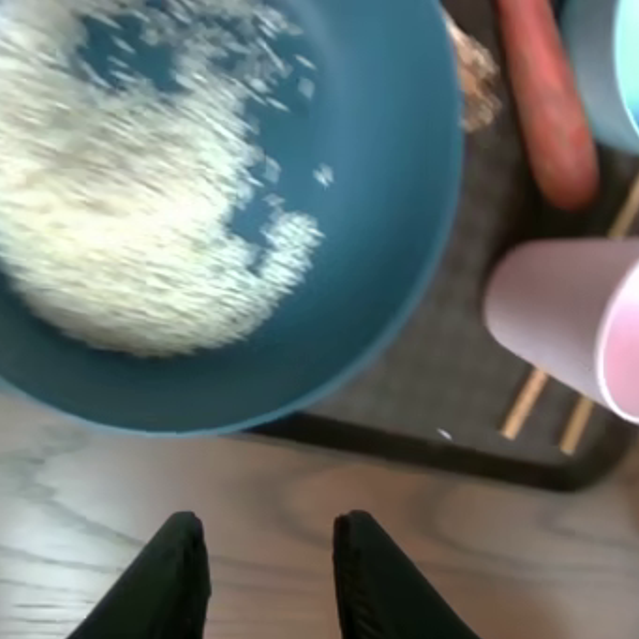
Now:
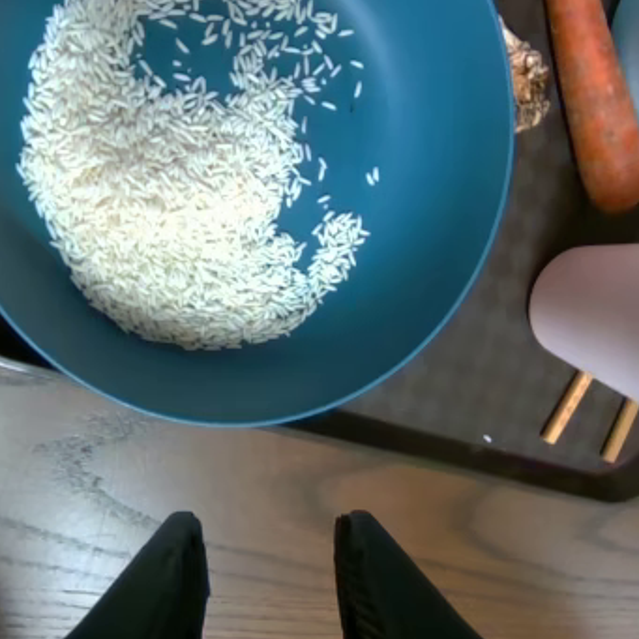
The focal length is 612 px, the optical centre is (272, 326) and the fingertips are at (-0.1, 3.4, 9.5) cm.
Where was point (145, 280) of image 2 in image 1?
[92, 286]
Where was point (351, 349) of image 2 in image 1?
[307, 352]
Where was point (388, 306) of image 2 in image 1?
[343, 308]
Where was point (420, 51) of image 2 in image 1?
[369, 50]
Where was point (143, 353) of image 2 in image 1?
[91, 361]
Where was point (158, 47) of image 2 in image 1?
[100, 47]
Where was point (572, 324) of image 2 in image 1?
[526, 319]
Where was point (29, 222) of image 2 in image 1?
out of view
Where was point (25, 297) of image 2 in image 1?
out of view
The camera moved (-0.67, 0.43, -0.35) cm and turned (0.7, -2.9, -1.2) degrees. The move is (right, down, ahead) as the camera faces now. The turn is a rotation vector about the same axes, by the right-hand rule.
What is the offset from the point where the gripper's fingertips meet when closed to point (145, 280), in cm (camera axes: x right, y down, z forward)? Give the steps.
In image 1: (92, 286)
Lens distortion: small
With the camera's turn undone = (92, 286) rotated by (-0.7, 2.9, 1.2) degrees = (126, 291)
Disparity in x = 126 - 145 = -19 px
Pixels from centre = 126 - 272 = -146 px
Depth = (focal length * move right - pixels from centre * move ahead) / disparity = (612 * (-0.67) - (-146) * (-0.35)) / (-19) = (-410.04 - 51.1) / (-19) = -461.14 / (-19) = 24.3 cm
Right of the camera = (x - centre x) * depth / focal length = (145 - 272) * 24.3 / 612 = -5.0 cm
Down from the camera = (y - centre y) * depth / focal length = (280 - 326) * 24.3 / 612 = -1.8 cm
From the fingertips = (right, down, depth) - fingertips = (-5.0, -1.8, 24.3) - (-0.1, 3.4, 9.5) = (-4.9, -5.2, 14.8) cm
Would the fingertips close on that exact spot? no
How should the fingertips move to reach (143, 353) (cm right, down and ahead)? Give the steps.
In image 1: (91, 361)
Lens distortion: small
With the camera's turn undone = (91, 361) rotated by (-0.7, 2.9, 1.2) degrees = (123, 365)
Disparity in x = 123 - 143 = -20 px
Pixels from centre = 123 - 272 = -149 px
Depth = (focal length * move right - pixels from centre * move ahead) / disparity = (612 * (-0.67) - (-149) * (-0.35)) / (-20) = (-410.04 - 52.15) / (-20) = -462.19 / (-20) = 23.1 cm
Right of the camera = (x - centre x) * depth / focal length = (143 - 272) * 23.1 / 612 = -4.9 cm
Down from the camera = (y - centre y) * depth / focal length = (353 - 326) * 23.1 / 612 = 1.0 cm
From the fingertips = (right, down, depth) - fingertips = (-4.9, 1.0, 23.1) - (-0.1, 3.4, 9.5) = (-4.8, -2.4, 13.6) cm
Would the fingertips close on that exact spot? no
